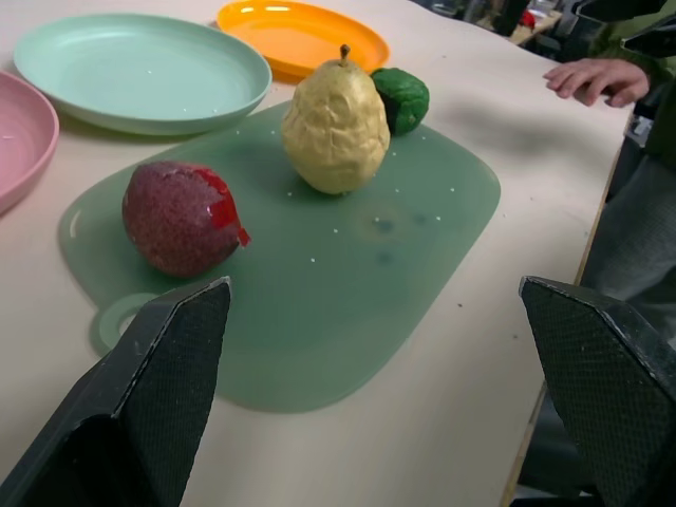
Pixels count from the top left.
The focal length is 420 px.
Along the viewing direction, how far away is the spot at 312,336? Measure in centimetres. 21.0 cm
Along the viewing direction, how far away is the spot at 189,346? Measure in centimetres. 7.5 cm
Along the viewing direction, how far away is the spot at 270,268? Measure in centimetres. 23.5 cm
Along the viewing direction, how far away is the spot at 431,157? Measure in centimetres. 35.8 cm
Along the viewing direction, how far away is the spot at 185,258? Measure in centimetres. 19.4 cm
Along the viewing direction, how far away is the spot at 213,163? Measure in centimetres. 29.1 cm
